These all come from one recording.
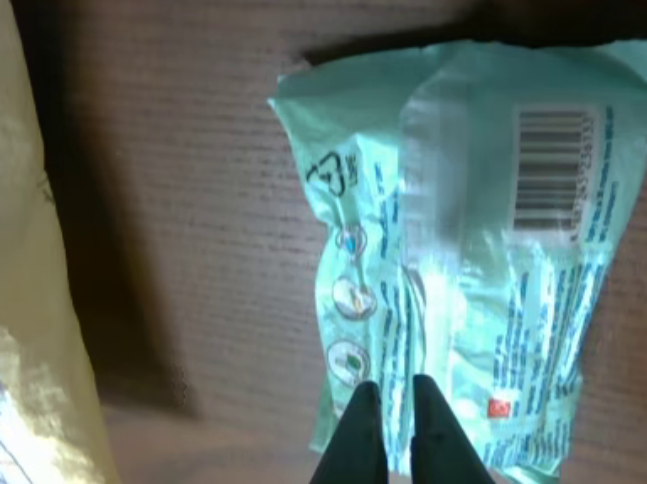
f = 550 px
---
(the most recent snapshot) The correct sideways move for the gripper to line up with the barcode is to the right.
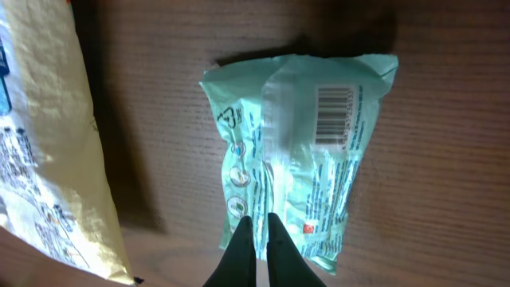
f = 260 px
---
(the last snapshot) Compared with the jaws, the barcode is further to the right in the image.
